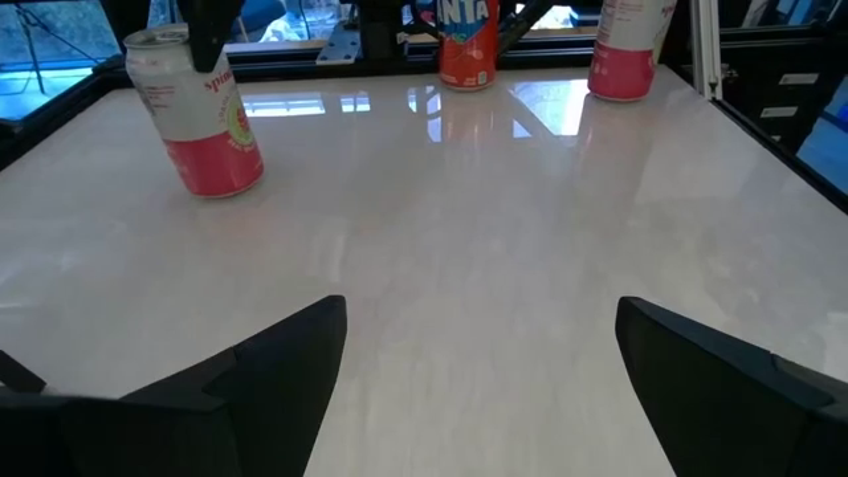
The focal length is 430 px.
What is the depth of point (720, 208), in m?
0.330
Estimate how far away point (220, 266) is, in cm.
30.4
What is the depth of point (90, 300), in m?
0.285
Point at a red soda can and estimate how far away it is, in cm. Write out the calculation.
Location: (467, 21)
Edge pixels: (440, 45), (496, 45)
Span in pixels = 496 − 440 = 56 px
Real span ≈ 6.2 cm
Distance from the camera = focal length × real span ÷ span in pixels = 430 × 6.2 ÷ 56 = 47.6 cm
